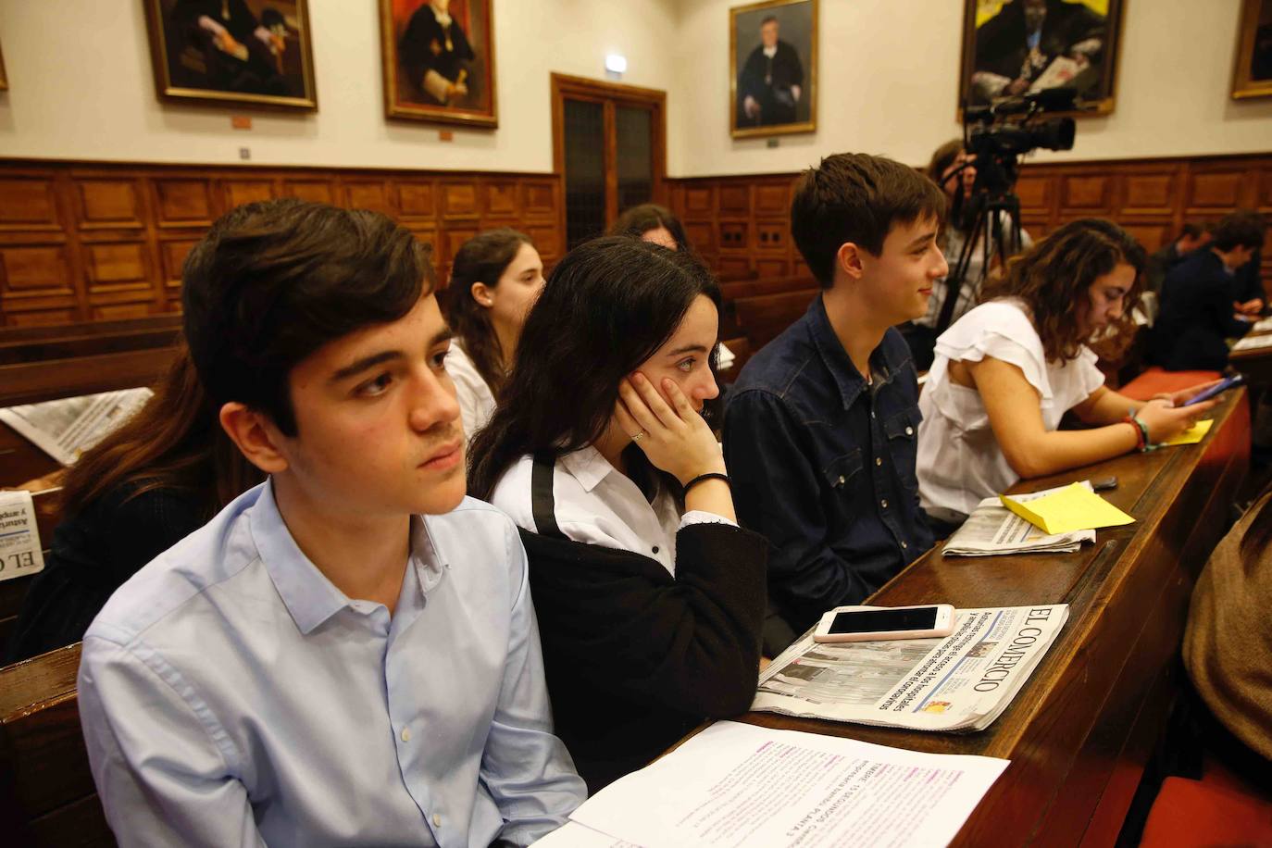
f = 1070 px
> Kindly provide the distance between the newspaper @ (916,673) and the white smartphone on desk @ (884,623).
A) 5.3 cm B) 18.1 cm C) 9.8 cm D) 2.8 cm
C)
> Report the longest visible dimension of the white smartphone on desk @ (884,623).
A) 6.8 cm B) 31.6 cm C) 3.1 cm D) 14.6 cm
D)
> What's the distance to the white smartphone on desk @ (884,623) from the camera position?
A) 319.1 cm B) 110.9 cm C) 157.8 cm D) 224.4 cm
B)
